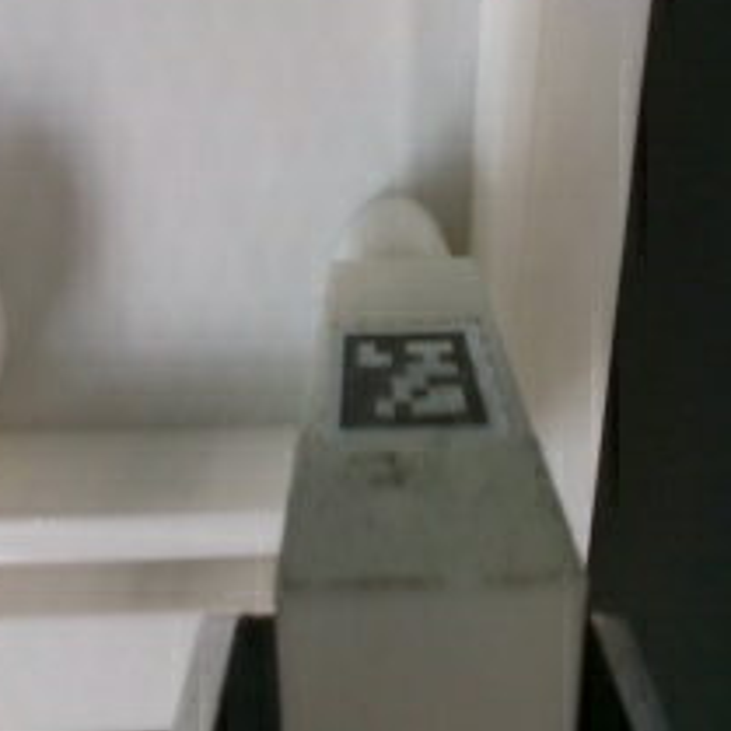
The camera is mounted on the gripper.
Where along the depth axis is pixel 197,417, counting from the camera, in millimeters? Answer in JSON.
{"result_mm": 145}
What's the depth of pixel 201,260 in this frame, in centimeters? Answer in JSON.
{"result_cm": 13.6}
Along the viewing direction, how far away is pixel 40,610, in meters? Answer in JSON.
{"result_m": 0.129}
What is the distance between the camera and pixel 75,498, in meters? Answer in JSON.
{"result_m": 0.131}
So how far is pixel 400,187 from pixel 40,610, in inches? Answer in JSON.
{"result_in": 4.0}
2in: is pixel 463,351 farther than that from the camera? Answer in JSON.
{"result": true}
